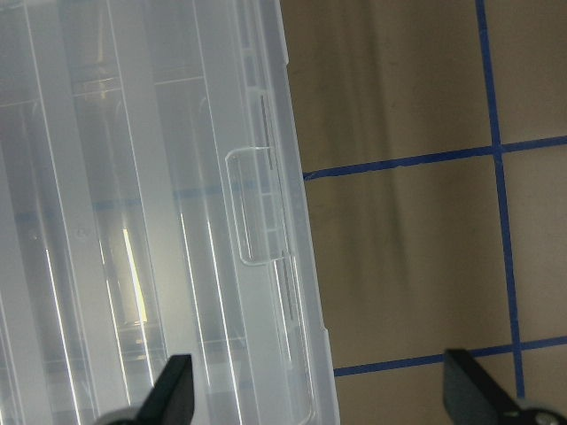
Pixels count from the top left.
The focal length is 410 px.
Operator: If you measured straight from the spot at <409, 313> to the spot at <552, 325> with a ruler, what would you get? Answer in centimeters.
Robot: 17.4
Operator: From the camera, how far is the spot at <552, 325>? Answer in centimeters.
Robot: 49.5
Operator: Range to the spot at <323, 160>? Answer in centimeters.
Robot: 48.0
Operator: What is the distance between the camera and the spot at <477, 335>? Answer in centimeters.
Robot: 49.6
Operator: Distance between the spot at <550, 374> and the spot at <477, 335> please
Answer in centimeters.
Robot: 10.5
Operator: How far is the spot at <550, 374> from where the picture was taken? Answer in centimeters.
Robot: 49.9
